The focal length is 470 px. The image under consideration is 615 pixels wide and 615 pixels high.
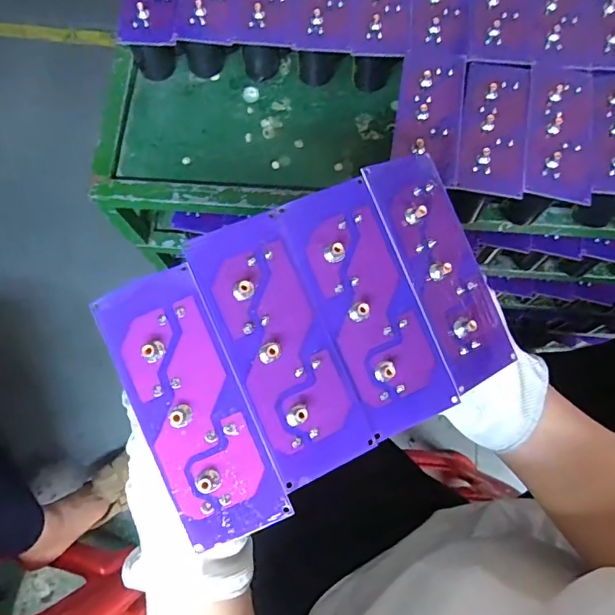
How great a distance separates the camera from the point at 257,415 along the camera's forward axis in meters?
0.240

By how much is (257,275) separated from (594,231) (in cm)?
34.7

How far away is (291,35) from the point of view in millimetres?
437

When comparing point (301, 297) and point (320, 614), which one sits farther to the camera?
point (320, 614)

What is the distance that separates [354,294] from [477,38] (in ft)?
1.054

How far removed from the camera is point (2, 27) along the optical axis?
1.448 m

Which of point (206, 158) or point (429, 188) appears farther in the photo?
point (206, 158)

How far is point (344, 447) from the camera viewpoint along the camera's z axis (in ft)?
0.816

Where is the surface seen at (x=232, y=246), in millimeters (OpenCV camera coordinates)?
(-40, -32, 250)

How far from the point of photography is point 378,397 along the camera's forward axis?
25.5 cm

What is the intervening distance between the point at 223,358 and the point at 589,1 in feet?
1.593

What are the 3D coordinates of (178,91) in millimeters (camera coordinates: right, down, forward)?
(-131, -220, 483)

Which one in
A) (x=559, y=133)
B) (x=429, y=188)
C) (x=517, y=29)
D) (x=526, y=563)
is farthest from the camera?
(x=517, y=29)

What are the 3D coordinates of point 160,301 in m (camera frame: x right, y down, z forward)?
(-0.075, -0.003, 0.242)

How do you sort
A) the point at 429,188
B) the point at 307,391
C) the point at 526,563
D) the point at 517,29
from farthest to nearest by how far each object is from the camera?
the point at 517,29, the point at 526,563, the point at 429,188, the point at 307,391

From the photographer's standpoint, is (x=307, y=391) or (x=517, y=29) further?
(x=517, y=29)

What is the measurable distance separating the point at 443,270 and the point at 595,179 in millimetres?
208

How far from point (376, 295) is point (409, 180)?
7.5 centimetres

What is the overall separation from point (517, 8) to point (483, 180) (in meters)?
0.198

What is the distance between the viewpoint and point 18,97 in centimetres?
142.9

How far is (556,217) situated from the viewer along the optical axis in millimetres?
432

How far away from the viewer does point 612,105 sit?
414mm

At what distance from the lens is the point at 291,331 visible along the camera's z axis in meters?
0.251
